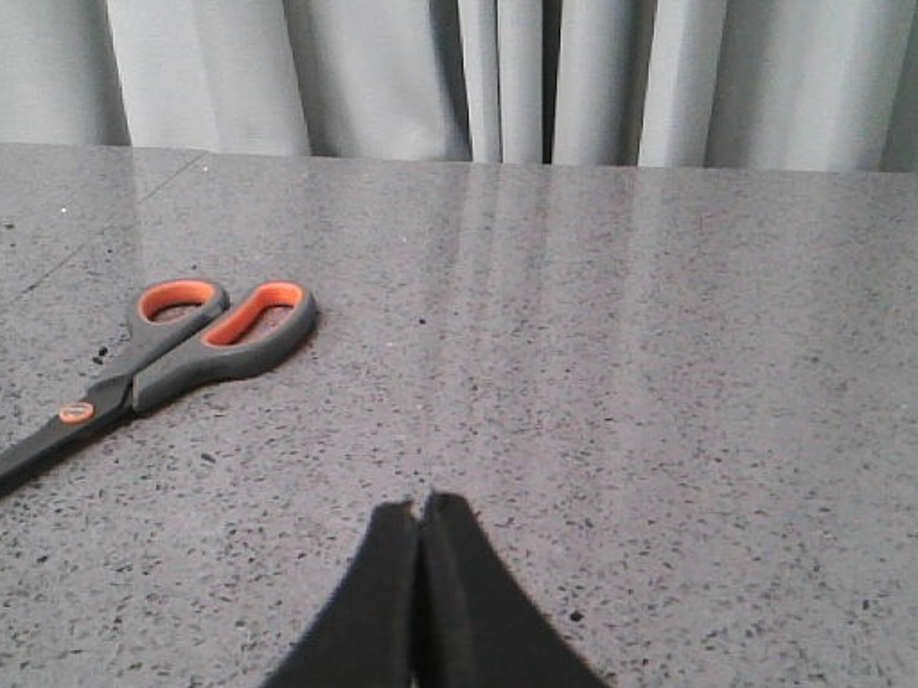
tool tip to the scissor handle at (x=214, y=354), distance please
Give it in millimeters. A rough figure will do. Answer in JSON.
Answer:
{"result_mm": 219}
